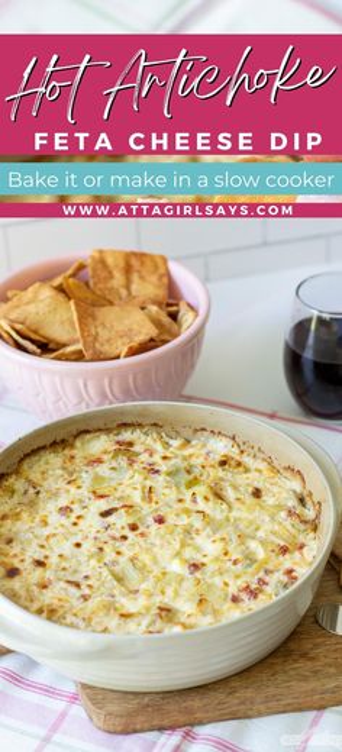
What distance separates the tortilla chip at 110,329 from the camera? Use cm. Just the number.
110.0
